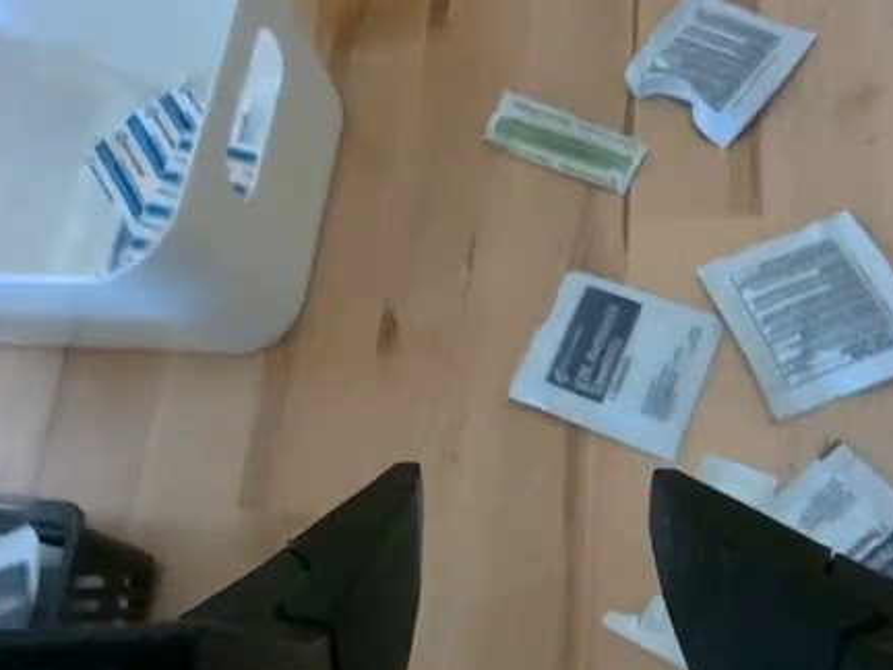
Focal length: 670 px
Only counting the approach direction, the pale green strip is forward of the fingertip plane by 6.5 inches.
To point right at the pale green strip, I need to shift 0.8 inches to the right and 2.1 inches up.
To line the gripper up with the white printed square, it needs to move 1.3 inches to the right.
The approach-axis offset between the TCP and the white printed square is 4.3 inches.
